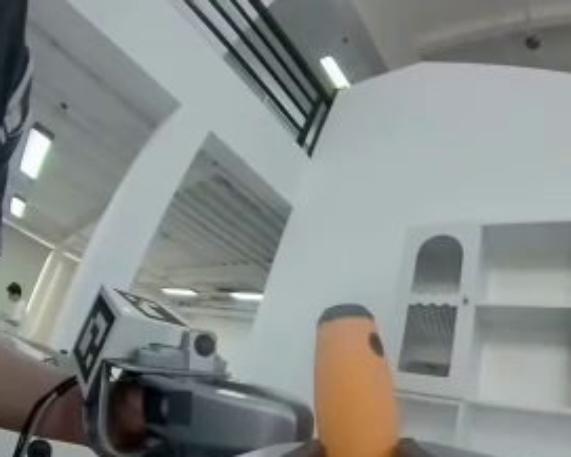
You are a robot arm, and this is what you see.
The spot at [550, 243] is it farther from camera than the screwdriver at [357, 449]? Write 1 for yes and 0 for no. 1
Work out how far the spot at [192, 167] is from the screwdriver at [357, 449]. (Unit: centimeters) around 226.7 centimeters
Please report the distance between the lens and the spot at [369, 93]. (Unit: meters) around 2.456 meters
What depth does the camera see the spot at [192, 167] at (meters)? around 2.207 meters
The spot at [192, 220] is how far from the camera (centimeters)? around 314.7 centimeters
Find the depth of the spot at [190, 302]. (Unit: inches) around 202.5 inches
